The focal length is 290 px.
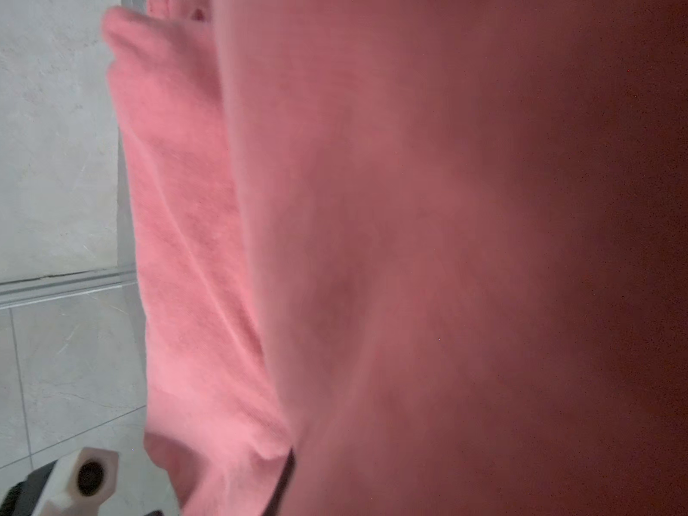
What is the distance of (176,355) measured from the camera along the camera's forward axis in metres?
0.12

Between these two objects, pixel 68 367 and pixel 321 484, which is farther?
pixel 68 367

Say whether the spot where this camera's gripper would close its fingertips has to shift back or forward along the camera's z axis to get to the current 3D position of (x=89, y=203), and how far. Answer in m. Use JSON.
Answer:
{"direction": "forward", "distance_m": 0.383}

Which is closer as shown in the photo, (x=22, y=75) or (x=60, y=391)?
(x=22, y=75)

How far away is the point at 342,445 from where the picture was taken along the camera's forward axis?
75mm

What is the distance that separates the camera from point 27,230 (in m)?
0.47

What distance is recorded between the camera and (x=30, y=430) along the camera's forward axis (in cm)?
51.0

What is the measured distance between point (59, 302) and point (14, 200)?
287mm

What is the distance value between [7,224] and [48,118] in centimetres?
22.2

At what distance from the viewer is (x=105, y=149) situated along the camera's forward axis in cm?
41.1

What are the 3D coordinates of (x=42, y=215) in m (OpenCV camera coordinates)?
(-0.481, -0.064, 0.456)

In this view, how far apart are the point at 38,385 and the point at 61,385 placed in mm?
34

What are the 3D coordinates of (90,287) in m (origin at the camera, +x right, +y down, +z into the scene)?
(-0.568, 0.062, 0.644)

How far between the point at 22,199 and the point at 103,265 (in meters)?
0.25

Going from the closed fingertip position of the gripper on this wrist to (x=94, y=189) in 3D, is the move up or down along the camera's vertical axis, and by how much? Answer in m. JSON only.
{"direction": "up", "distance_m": 0.154}

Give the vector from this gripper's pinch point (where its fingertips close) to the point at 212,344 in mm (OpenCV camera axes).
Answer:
(-48, -20, 16)

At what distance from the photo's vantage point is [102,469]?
0.21 metres

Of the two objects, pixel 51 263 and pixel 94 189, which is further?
pixel 51 263

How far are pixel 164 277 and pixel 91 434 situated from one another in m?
0.68

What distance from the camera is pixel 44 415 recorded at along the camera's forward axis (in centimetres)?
52.8

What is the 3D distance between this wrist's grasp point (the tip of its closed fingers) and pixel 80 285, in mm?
787

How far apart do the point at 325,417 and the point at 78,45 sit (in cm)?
42.8

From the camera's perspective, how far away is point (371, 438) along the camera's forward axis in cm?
7.3

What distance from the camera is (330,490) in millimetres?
66

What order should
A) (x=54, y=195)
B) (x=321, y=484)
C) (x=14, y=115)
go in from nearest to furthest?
1. (x=321, y=484)
2. (x=14, y=115)
3. (x=54, y=195)

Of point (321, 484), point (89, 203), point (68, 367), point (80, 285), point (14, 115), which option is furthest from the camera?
point (80, 285)

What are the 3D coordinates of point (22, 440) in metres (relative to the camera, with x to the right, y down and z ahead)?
(-0.564, 0.301, 0.500)
